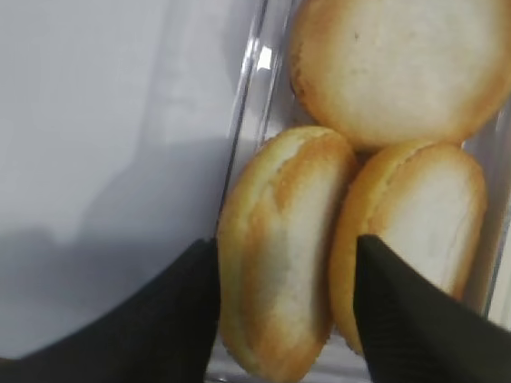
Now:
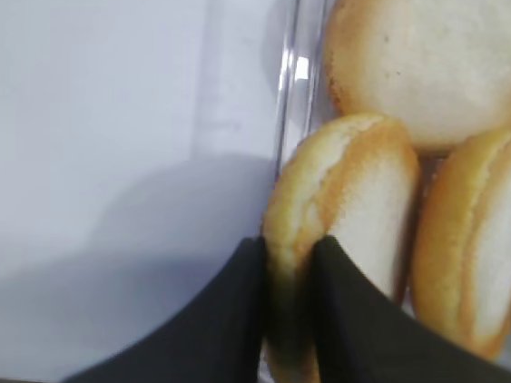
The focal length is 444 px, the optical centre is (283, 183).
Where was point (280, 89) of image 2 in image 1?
[241, 76]
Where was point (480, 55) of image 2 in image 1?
[441, 62]
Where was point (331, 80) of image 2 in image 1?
[298, 71]
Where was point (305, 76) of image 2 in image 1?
[267, 66]
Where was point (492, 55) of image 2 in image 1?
[451, 63]
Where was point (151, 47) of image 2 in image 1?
[108, 16]
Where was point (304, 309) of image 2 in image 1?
moved
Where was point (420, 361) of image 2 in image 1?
on the gripper
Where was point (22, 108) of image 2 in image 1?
out of view
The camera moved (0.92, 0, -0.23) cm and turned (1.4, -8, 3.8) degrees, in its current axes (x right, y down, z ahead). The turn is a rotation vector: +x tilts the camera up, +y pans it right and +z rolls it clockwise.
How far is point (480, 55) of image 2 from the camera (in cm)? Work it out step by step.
Match in image 1: (441, 62)
Lens distortion: small
Without the rotation = (441, 62) rotated by (-1.4, 8, -3.8) degrees = (505, 54)
Disparity in x = 505 - 480 = 25 px
Pixels from centre = 505 - 283 = 222 px
Depth = (focal length * move right - pixels from centre * move ahead) / disparity = (444 * 0.92 - 222 * (-0.23)) / 25 = (408.48 - (-51.06)) / 25 = 459.54 / 25 = 18.4 cm
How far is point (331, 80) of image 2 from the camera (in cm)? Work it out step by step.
Match in image 1: (298, 71)
Lens distortion: small
Without the rotation = (298, 71) rotated by (-1.4, 8, -3.8) degrees = (353, 78)
Disparity in x = 353 - 331 = 22 px
Pixels from centre = 353 - 283 = 70 px
Depth = (focal length * move right - pixels from centre * move ahead) / disparity = (444 * 0.92 - 70 * (-0.23)) / 22 = (408.48 - (-16.1)) / 22 = 424.58 / 22 = 19.3 cm
